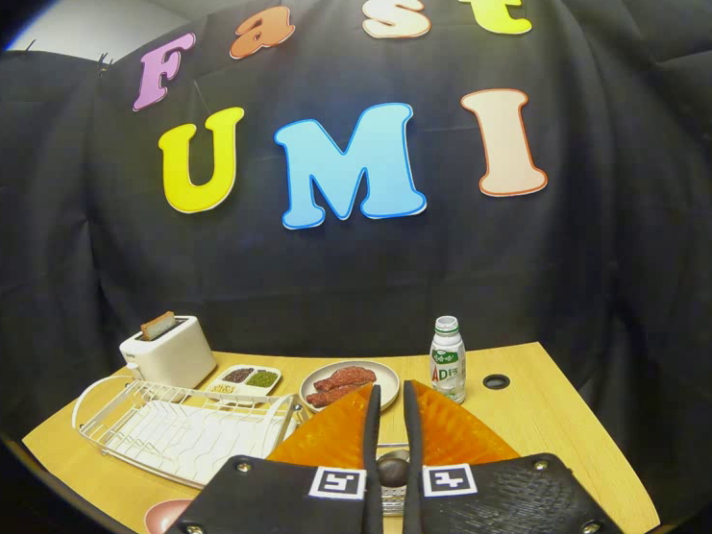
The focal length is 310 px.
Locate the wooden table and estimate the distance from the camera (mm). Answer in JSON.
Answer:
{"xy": [569, 440], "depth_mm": 322}

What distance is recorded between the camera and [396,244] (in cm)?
70.1

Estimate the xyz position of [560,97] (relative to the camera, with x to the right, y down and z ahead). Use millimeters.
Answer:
(489, -485, 544)

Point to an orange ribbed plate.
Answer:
(463, 435)

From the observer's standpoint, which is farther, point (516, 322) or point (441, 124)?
point (516, 322)

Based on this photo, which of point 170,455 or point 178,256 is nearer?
point 170,455

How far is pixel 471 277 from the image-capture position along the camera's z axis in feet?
2.232

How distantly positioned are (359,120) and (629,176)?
26.31 inches

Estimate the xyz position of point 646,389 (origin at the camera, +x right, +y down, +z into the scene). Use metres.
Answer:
(0.674, 0.351, 0.447)

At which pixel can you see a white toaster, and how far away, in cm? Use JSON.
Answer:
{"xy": [165, 351], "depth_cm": 56.7}

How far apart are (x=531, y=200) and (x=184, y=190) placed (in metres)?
0.905

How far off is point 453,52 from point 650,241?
2.322ft

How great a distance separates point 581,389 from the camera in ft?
2.258

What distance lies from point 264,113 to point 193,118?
25.3 centimetres

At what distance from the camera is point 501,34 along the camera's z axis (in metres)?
0.537

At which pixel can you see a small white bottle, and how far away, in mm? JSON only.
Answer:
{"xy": [447, 358], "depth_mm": 461}

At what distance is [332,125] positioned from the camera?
2.215ft

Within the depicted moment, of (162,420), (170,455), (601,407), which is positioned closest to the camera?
(170,455)

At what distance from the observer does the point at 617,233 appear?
1.912ft

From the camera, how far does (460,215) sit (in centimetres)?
65.7

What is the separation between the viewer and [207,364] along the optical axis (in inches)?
27.59

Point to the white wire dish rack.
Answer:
(184,430)
